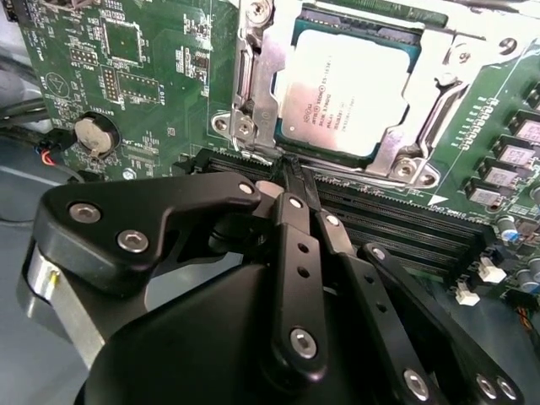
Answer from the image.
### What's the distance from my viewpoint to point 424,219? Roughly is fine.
It's about 0.16 metres away.

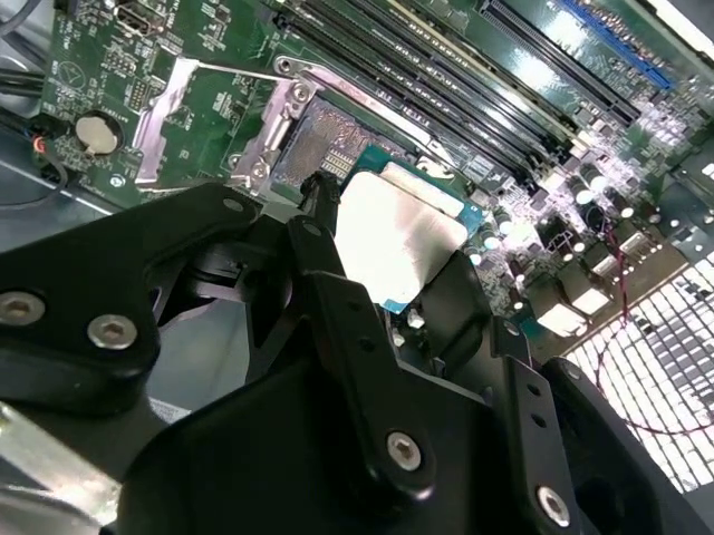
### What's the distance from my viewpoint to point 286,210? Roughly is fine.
It's about 0.13 metres away.

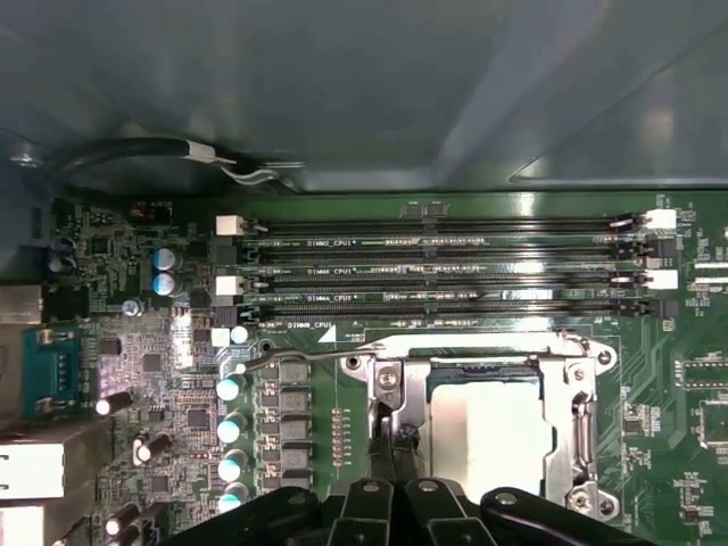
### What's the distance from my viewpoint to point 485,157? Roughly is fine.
It's about 0.13 metres away.

